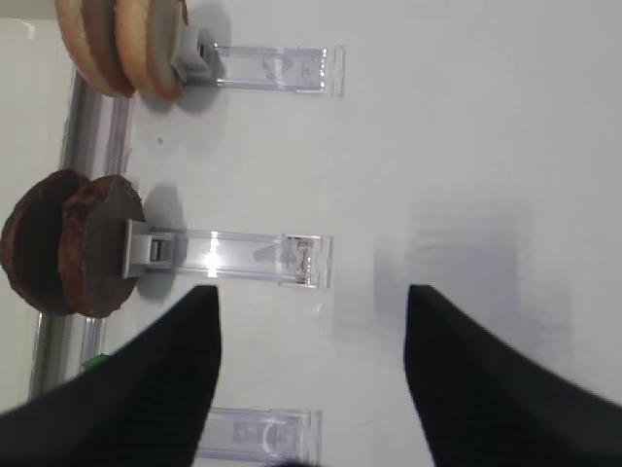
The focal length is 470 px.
Question: Quick one: depth of the meat patties at x=73, y=244 (centimetres)? No need to be exact. Spell it out.
Answer: Twenty-six centimetres

Question: The gripper needs to line up with the meat patties at x=73, y=244; what side-to-side move does that take (centimetres)? No need to be exact. Spell it out.
Answer: Left by thirteen centimetres

